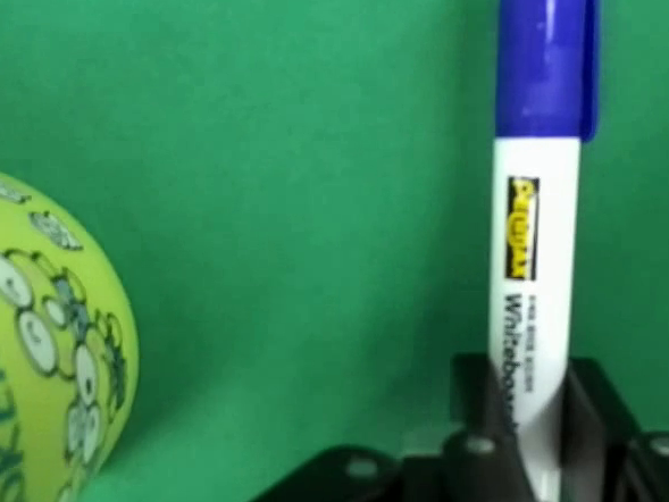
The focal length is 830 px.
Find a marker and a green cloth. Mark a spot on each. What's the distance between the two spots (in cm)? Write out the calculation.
Marker: pixel (545, 113), depth ~ 14.9 cm
Green cloth: pixel (212, 65), depth ~ 16.8 cm
Offset in the image plane ~ 6.5 cm
Depth offset = 16.8 - 14.9 = 1.9 cm
Distance = sqrt(offset in the image plane**2 + depth offset**2) = sqrt(6.5**2 + 1.9**2) = 6.8 cm
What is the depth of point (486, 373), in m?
0.16
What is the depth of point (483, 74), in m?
0.17
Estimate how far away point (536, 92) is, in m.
0.15
